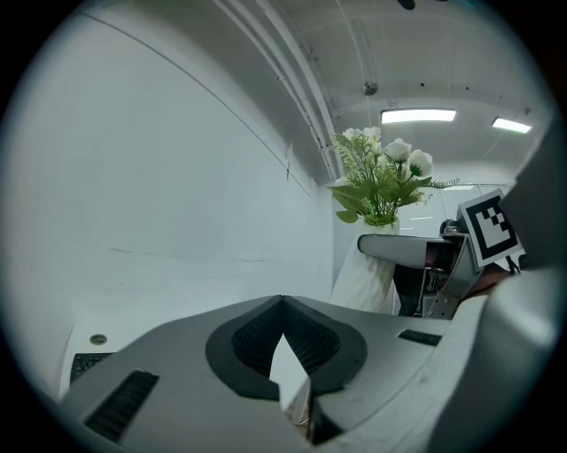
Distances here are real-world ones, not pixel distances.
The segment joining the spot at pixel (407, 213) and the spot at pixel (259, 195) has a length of 3.08 metres.
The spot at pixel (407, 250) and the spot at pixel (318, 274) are 2.78 metres apart.
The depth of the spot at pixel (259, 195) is 1.27 metres.
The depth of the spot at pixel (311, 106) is 1.45 metres.
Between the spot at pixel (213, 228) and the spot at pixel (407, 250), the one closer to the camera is the spot at pixel (407, 250).
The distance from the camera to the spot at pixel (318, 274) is 2.64 metres.
